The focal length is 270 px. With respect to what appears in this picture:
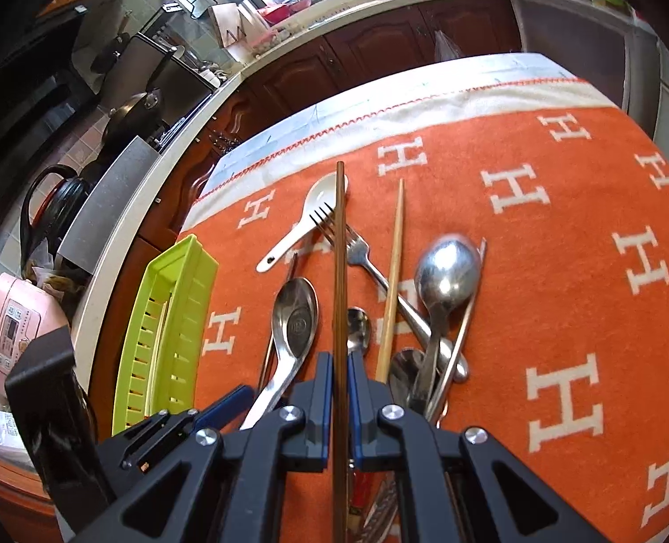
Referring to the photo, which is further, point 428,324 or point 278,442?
point 428,324

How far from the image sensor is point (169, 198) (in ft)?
1.650

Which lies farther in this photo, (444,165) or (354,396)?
(444,165)

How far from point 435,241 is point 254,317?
0.155 meters

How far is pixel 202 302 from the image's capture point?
10.11 inches

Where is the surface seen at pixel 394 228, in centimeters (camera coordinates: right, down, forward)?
(4.3, -3.2, 19.3)

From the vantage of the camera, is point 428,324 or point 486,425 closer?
point 486,425

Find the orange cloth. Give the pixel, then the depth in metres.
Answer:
(560, 249), 0.126 metres

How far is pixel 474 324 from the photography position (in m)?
0.136

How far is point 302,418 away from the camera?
0.074 metres

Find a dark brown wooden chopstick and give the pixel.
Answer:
(340, 249)

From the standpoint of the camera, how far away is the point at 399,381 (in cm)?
13.4

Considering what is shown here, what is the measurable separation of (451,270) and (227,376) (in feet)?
0.623

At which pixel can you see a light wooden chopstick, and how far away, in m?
(394, 284), 0.164 m

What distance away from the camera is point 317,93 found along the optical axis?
0.919m

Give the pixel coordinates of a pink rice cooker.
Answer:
(14,329)

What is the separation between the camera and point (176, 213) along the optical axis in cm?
52.1

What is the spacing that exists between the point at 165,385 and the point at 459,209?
0.275 m

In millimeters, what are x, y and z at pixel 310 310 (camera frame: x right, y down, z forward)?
(-16, 26, 182)

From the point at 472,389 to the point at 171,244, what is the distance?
1.875ft

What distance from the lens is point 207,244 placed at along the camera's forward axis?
330 millimetres
